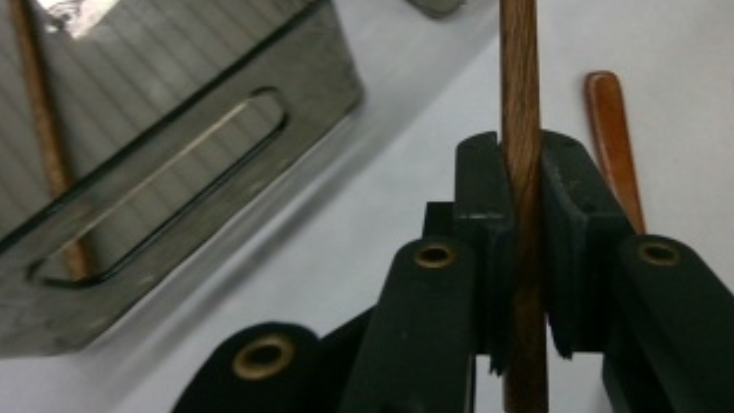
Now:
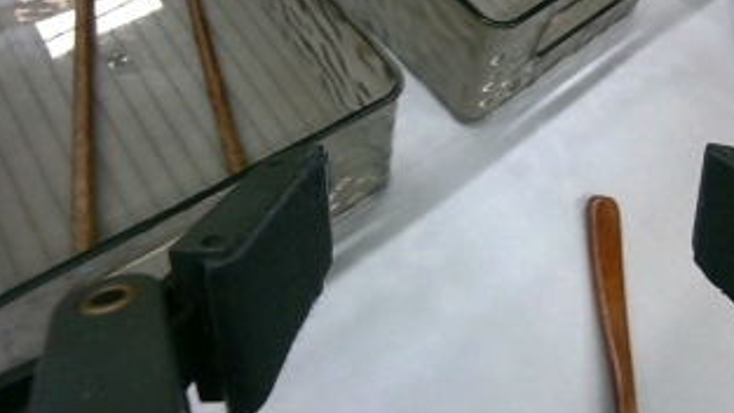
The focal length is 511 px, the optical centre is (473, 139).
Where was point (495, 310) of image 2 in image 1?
hidden
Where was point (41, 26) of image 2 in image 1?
out of view
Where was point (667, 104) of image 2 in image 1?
out of view
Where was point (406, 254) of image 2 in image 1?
[396, 170]
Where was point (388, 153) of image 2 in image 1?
[348, 67]
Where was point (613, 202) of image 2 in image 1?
[612, 77]
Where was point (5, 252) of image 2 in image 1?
[1, 235]
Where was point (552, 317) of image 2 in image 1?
hidden
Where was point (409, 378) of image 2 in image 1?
hidden
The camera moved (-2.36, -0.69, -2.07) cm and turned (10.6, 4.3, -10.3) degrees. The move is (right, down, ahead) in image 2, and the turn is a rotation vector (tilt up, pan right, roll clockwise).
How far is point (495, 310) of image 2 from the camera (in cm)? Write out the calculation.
Match in image 1: hidden, so can't triangulate
Estimated depth ≈ 21.8 cm
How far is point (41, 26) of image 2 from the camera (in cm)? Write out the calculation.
Match in image 1: out of view, so can't triangulate
Estimated depth ≈ 24.8 cm
